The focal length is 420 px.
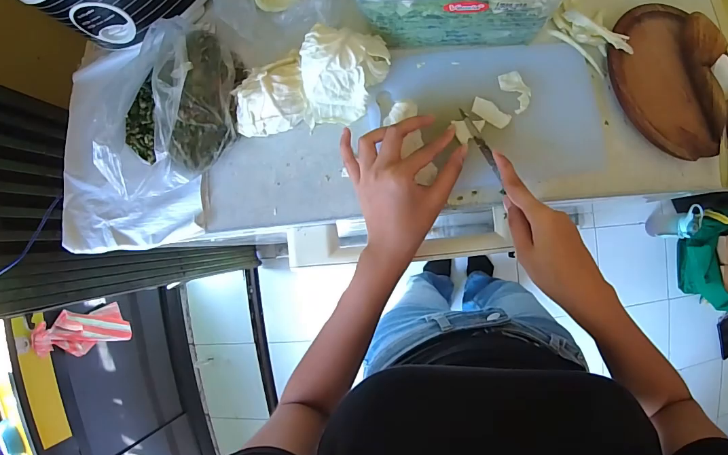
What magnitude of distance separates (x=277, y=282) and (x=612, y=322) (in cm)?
122.8

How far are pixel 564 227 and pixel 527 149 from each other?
0.104m

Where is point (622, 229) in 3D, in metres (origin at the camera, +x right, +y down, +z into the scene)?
(0.893, 0.004, 1.252)

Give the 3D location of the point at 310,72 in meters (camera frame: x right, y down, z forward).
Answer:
(-0.053, -0.143, 0.368)

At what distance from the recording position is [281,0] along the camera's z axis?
0.404 meters

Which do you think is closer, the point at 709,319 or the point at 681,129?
the point at 681,129

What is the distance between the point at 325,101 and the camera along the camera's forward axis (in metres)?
0.400

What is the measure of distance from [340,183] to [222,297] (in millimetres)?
1139

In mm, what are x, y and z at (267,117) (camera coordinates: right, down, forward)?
(-99, -109, 401)

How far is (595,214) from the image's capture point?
1240 millimetres

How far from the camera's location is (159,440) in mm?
1493

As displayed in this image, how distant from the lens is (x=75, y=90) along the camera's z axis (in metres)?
0.474

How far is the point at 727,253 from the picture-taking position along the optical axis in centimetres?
94.5

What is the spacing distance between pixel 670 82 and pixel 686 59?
0.129 ft

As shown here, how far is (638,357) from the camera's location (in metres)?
0.306

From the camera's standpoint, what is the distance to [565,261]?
313 mm

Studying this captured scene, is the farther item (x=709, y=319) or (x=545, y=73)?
(x=709, y=319)

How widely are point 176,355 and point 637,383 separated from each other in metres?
1.395

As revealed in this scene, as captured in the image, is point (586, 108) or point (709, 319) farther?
point (709, 319)

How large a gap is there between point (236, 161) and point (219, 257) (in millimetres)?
723

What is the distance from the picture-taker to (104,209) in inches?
18.10
